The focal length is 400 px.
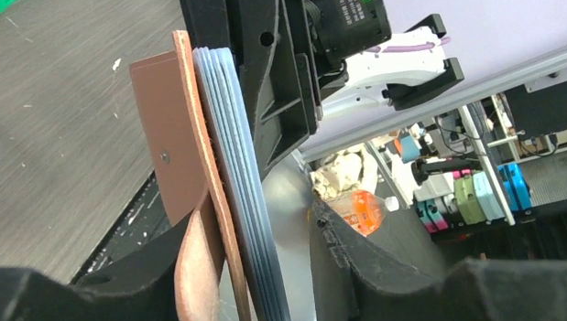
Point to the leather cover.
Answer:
(190, 133)

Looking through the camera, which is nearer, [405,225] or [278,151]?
[278,151]

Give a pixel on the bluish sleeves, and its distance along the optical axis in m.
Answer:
(235, 160), 0.110 m

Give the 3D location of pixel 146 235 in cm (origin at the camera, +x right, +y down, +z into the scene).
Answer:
(-19.3, 10.5, 55.0)

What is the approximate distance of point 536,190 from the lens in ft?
15.407

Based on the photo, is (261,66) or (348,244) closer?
(348,244)

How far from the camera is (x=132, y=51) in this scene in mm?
640

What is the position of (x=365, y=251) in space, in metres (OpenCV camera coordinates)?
(0.018, 0.020, 0.090)

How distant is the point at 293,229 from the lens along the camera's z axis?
0.880m

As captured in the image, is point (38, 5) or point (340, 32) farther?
point (38, 5)

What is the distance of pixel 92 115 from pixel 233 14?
402 millimetres

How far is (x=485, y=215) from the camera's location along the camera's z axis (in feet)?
15.783

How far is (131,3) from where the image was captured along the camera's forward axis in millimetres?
677

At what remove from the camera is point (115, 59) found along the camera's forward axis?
23.87 inches

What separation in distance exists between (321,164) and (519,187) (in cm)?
438.5

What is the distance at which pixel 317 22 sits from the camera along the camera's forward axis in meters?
0.296

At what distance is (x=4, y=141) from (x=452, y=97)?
791 millimetres

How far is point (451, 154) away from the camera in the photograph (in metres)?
1.076

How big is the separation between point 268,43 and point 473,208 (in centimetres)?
518.6
